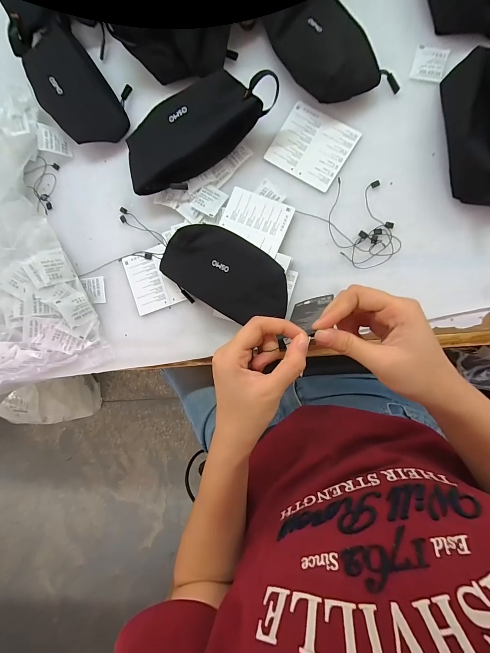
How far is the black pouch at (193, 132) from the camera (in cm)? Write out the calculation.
Endpoints: (130, 168), (278, 80)
Physical span ≈ 23.5 cm
Span in the image = √((278 - 130)² + (168 - 80)²) = 172 px
Focal length ≈ 280 px
Distance = focal length × physical span / span in the image = 280 × 23.5 / 172 = 38.3 cm
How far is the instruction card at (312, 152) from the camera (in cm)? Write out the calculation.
Endpoints: (280, 128), (344, 164)
Physical span ≈ 10.1 cm
Span in the image = √((344 - 280)² + (164 - 128)²) = 73 px
Distance = focal length × physical span / span in the image = 280 × 10.1 / 73 = 38.7 cm
